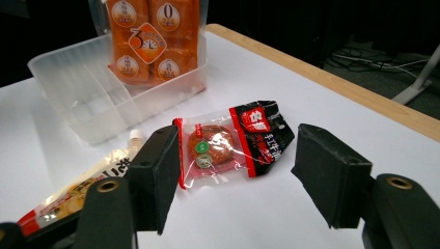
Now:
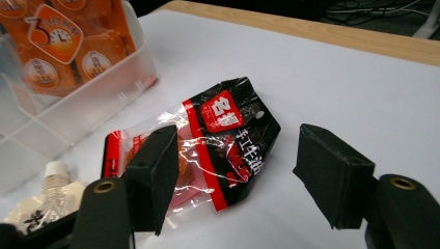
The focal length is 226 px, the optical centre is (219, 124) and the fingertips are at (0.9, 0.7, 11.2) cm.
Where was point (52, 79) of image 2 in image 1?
[133, 71]
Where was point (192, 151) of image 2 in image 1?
[236, 141]
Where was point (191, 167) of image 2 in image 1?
[232, 151]
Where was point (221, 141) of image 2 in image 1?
[255, 138]
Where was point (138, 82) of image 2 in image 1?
[194, 87]
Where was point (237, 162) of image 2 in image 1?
[264, 151]
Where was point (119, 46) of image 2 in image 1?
[188, 59]
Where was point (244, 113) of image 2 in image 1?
[271, 124]
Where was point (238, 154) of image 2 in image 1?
[266, 147]
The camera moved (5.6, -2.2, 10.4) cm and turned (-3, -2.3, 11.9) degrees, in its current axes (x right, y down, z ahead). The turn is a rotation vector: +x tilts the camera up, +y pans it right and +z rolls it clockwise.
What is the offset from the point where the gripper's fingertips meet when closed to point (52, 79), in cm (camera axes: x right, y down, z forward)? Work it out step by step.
Same point in image 1: (133, 71)
Lens distortion: small
Corrected for the turn = (133, 71) rotated by (3, 2.3, -11.9) degrees = (132, 77)
Disparity in x = 132 - 52 = 80 px
Pixels from centre = 132 - 219 = -87 px
Depth = (focal length · move right - pixels from centre · move ahead) / disparity = (226 · 5.6 - (-87) · 10.4) / 80 = (1265.6 - (-904.8)) / 80 = 2170.4 / 80 = 27.1 cm
Right of the camera ≈ -20.2 cm
Down from the camera ≈ -5.5 cm
From the fingertips = (right, down, depth) - fingertips = (-20.2, -5.5, 27.1) - (0.9, 0.7, 11.2) = (-21.1, -6.2, 15.9) cm
Would closing now pinch that exact spot? no
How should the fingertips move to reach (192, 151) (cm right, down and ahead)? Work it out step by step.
Same point in image 1: (236, 141)
Lens distortion: small
Corrected for the turn = (236, 141) rotated by (3, 2.3, -11.9) degrees = (247, 124)
Disparity in x = 247 - 192 = 55 px
Pixels from centre = 247 - 219 = 28 px
Depth = (focal length · move right - pixels from centre · move ahead) / disparity = (226 · 5.6 - 28 · 10.4) / 55 = (1265.6 - 291.2) / 55 = 974.4 / 55 = 17.7 cm
Right of the camera = (x - centre x) · depth / focal length = (192 - 219) · 17.7 / 226 = -2.1 cm
Down from the camera = (y - centre y) · depth / focal length = (151 - 124) · 17.7 / 226 = 2.1 cm
From the fingertips = (right, down, depth) - fingertips = (-2.1, 2.1, 17.7) - (0.9, 0.7, 11.2) = (-3.0, 1.4, 6.5) cm
Would closing now pinch that exact spot? no
